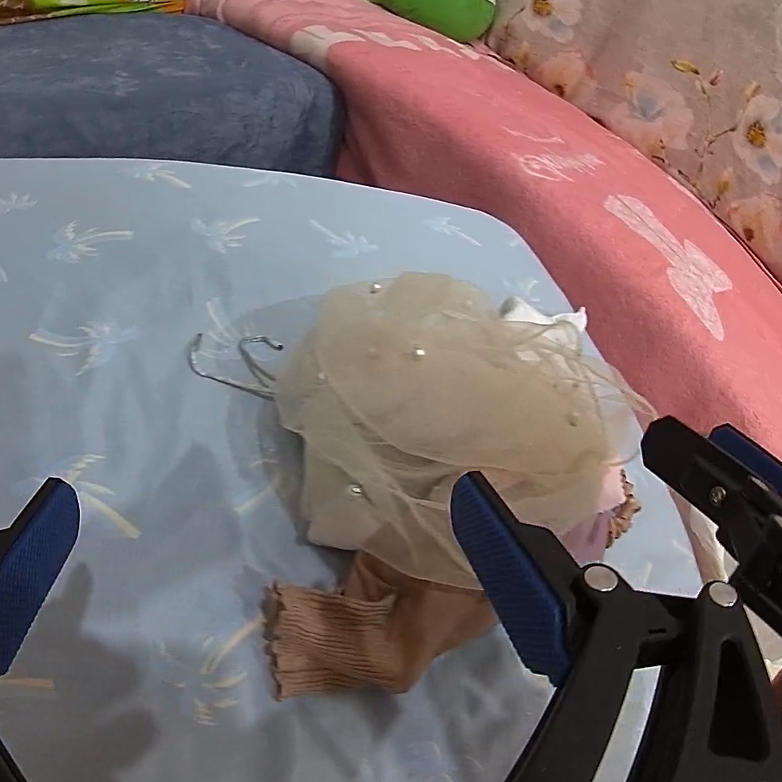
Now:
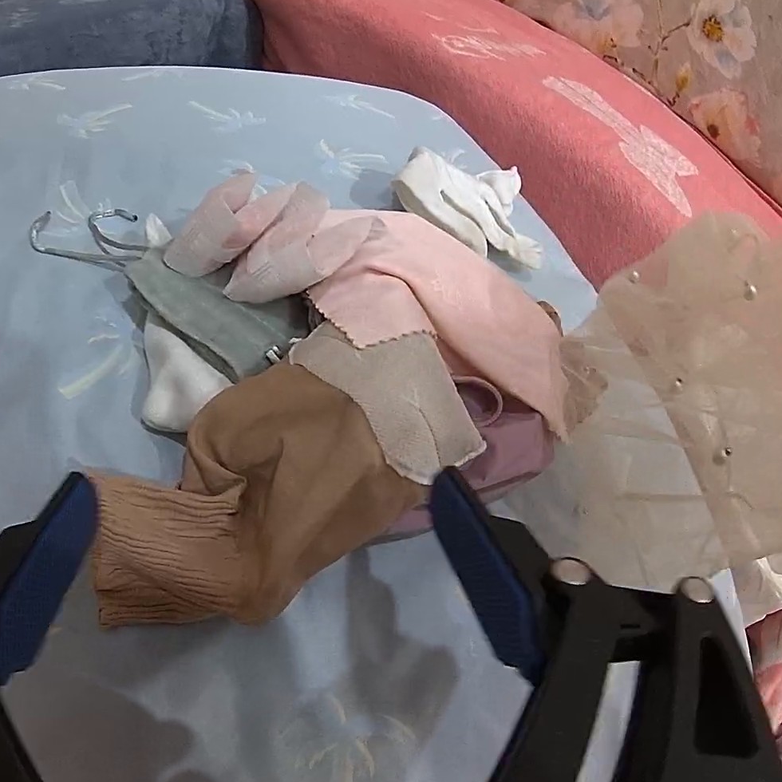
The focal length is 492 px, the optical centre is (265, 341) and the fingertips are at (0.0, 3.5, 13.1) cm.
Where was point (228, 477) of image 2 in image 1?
[385, 588]
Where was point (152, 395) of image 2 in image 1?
[319, 517]
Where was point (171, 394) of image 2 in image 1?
[336, 517]
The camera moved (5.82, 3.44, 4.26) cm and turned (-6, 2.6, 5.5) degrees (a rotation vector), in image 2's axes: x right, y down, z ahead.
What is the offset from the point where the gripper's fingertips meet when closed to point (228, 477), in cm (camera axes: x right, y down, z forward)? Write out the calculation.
Match in image 1: (385, 588)
Lens distortion: too large to triangulate
Depth ≈ 13.8 cm
Right of the camera = (x − centre x) × depth ÷ focal length = (228 − 265) × 13.8 ÷ 492 = -1.0 cm
Down from the camera = (y − centre y) × depth ÷ focal length = (477 − 341) × 13.8 ÷ 492 = 3.8 cm
From the fingertips = (right, down, depth) − fingertips = (-1.0, 3.8, 13.8) − (0.0, 3.5, 13.1) = (-1.0, 0.3, 0.7) cm
Is that point where the fingertips would close? maybe
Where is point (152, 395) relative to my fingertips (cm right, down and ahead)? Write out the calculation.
Match in image 1: (319, 517)
Lens distortion: small
Without the rotation = (319, 517) rotated by (6, -2.6, -5.5) degrees = (309, 456)
Disparity in x = 309 − 152 = 157 px
Pixels from centre = 309 − 265 = 44 px
Depth = (focal length × move right − pixels from centre × move ahead) ÷ disparity = (492 × 5.82 − 44 × 4.26) ÷ 157 = (2863.44 − 187.44) ÷ 157 = 2676 ÷ 157 = 17.0 cm
Right of the camera = (x − centre x) × depth ÷ focal length = (152 − 265) × 17.0 ÷ 492 = -3.9 cm
Down from the camera = (y − centre y) × depth ÷ focal length = (395 − 341) × 17.0 ÷ 492 = 1.9 cm
From the fingertips = (right, down, depth) − fingertips = (-3.9, 1.9, 17.0) − (0.0, 3.5, 13.1) = (-3.9, -1.6, 3.9) cm
Is that point where the fingertips would close? no
